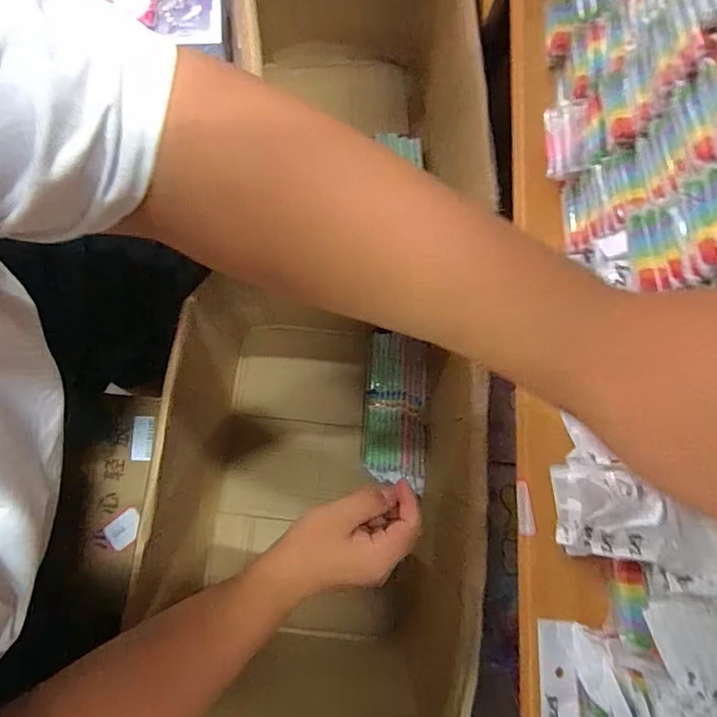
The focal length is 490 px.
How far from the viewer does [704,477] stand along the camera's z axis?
165 mm

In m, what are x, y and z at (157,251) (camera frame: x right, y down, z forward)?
(-0.208, -0.110, 0.476)

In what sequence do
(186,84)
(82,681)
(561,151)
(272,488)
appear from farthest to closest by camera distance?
(272,488), (561,151), (82,681), (186,84)

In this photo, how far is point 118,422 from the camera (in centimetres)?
59.1

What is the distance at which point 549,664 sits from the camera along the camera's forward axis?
0.42m

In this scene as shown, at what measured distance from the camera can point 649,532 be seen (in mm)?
365

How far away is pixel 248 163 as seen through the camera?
20.7cm

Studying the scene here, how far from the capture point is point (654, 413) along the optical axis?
17.2cm

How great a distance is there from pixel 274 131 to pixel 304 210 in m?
0.04

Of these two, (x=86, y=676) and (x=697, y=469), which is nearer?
(x=697, y=469)

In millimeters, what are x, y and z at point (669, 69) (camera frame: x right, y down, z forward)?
(207, -196, 346)

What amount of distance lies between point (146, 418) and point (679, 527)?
0.54 m

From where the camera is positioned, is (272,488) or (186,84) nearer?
(186,84)

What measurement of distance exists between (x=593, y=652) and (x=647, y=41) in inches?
18.02

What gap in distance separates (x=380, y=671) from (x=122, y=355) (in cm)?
54.4

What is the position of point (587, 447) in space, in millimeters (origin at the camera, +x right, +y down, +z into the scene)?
(191, 74, 443)

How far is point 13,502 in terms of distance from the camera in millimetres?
277

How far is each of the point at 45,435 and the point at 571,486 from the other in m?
0.43

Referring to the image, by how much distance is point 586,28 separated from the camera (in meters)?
0.45

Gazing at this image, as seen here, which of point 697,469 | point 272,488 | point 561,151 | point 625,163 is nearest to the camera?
point 697,469

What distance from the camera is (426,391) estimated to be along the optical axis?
81.2 cm

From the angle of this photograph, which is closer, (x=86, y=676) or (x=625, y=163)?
(x=86, y=676)

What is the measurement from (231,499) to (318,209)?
2.352ft
